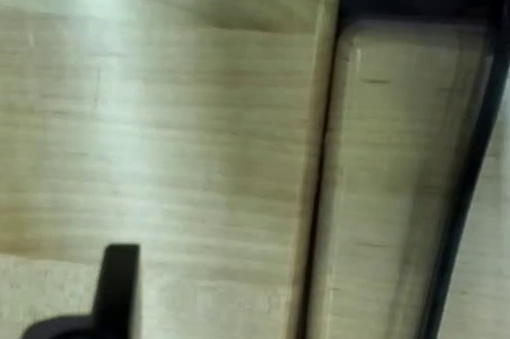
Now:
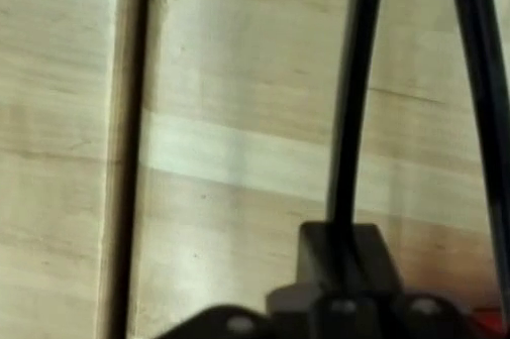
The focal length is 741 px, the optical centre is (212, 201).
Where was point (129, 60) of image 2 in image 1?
out of view
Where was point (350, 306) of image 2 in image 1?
on the gripper
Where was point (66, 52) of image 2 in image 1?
out of view
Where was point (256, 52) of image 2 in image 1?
out of view
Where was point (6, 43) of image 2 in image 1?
out of view
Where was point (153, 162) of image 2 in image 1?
out of view
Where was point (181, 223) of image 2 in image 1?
out of view
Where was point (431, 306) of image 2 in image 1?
on the gripper
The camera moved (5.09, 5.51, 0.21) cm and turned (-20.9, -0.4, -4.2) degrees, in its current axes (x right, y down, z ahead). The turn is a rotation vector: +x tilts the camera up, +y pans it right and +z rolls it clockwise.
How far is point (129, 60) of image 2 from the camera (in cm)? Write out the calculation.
Match in image 1: out of view, so can't triangulate
Estimated depth ≈ 27.8 cm
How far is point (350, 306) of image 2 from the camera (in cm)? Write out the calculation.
Match in image 1: it moves with the camera, so can't triangulate
Estimated depth ≈ 12.6 cm
